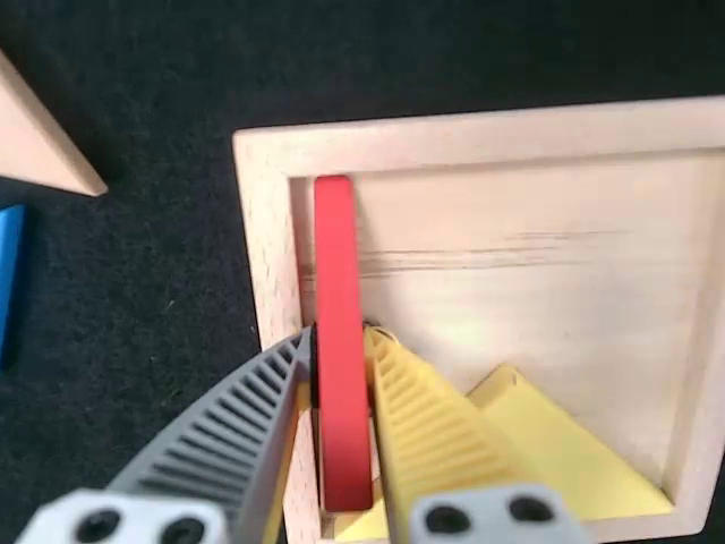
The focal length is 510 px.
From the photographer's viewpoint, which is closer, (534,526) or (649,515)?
(534,526)

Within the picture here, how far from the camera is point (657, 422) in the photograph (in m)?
0.135

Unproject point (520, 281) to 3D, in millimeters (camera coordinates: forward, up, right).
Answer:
(121, -2, 37)

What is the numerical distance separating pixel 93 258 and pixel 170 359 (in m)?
0.030

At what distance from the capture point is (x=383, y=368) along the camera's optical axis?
0.110 meters

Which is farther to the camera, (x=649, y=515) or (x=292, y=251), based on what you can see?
(x=649, y=515)

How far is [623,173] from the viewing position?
11.2 cm

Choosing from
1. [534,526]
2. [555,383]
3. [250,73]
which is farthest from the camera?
[555,383]

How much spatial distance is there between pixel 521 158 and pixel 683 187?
0.121 feet

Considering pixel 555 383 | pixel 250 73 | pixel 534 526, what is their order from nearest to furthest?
pixel 534 526 < pixel 250 73 < pixel 555 383

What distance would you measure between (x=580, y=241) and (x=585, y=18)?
4.7 cm

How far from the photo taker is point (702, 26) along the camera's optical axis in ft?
0.340

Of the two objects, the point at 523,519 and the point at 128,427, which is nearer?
the point at 523,519

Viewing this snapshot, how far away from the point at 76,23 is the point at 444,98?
7.6 cm

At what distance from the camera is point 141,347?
0.412ft

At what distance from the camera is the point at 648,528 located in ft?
0.461

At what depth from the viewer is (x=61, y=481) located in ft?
0.458

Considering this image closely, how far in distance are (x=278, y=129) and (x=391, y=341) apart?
0.053m

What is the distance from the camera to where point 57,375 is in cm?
12.8

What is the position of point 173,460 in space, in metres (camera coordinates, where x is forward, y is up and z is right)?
(0.085, -0.031, -0.031)

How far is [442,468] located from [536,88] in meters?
0.078

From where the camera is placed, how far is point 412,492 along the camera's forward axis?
8.1cm

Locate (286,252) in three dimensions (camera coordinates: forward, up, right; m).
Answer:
(0.114, 0.004, -0.017)
